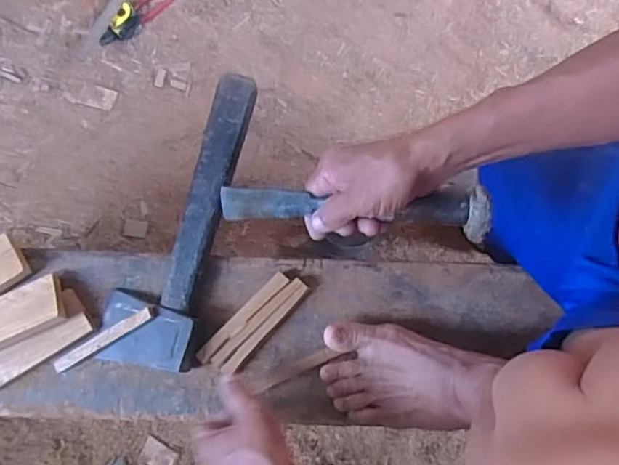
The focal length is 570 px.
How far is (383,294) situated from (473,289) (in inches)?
3.86

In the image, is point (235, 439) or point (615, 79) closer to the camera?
point (615, 79)

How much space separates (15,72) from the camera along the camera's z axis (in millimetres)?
1281

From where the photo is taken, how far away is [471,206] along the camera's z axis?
50.1 centimetres

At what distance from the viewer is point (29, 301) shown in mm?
600

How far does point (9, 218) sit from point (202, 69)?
0.534m

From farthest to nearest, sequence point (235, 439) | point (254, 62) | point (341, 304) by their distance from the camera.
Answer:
point (254, 62) → point (341, 304) → point (235, 439)

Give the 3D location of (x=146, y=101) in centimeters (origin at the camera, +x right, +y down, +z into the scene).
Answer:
(-37.1, -29.9, 128.9)

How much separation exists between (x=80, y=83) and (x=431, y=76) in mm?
796

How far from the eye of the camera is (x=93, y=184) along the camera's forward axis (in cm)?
125.1

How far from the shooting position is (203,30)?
1289mm

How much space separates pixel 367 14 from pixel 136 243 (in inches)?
28.81

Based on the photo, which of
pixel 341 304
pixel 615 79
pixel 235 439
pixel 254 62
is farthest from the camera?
pixel 254 62

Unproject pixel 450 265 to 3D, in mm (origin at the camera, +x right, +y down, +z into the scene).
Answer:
(156, 36, 625)

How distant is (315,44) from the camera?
50.76 inches

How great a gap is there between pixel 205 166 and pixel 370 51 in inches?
31.09

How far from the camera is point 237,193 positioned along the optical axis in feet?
1.703

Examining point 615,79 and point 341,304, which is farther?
point 341,304

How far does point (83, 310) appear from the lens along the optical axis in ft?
1.992

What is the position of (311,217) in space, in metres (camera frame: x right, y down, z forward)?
(0.002, -0.014, 0.522)

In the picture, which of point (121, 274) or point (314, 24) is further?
point (314, 24)

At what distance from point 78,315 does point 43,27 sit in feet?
3.142

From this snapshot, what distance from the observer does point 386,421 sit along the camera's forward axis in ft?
1.873
